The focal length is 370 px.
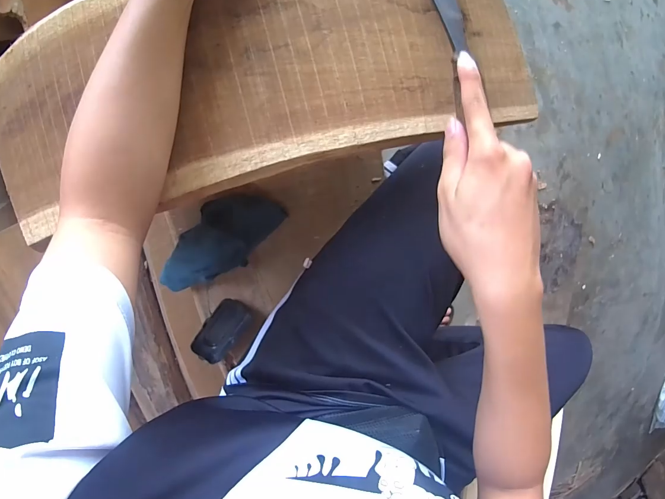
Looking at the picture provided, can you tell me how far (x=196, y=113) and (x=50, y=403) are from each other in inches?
9.21

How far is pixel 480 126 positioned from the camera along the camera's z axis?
23.0 centimetres

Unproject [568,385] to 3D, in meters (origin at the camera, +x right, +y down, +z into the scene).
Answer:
(0.410, 0.229, 0.501)

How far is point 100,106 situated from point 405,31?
245mm

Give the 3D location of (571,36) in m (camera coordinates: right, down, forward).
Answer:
(0.693, -0.600, 0.743)

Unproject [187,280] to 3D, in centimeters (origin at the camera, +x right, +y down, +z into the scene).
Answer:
(-18.6, 4.0, 44.5)

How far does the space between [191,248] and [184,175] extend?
0.161 metres

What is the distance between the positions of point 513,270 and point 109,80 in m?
0.294

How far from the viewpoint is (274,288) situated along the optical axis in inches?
20.77

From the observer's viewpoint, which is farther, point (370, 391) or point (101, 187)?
point (370, 391)

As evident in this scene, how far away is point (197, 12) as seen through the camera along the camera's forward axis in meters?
0.238

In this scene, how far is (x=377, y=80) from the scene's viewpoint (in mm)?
280

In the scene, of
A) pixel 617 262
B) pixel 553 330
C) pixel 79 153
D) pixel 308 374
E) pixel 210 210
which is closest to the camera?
pixel 79 153

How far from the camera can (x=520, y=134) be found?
825 millimetres

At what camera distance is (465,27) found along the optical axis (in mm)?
273

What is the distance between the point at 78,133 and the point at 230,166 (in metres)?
0.127

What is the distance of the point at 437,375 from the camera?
462 millimetres

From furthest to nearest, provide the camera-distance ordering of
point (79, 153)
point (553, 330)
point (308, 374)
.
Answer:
point (553, 330)
point (308, 374)
point (79, 153)

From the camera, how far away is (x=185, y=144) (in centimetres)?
27.3

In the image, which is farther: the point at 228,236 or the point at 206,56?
the point at 228,236

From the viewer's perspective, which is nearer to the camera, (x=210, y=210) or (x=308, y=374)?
(x=308, y=374)

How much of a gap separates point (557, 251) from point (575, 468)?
1.525 metres

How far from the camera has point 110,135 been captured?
0.196 metres
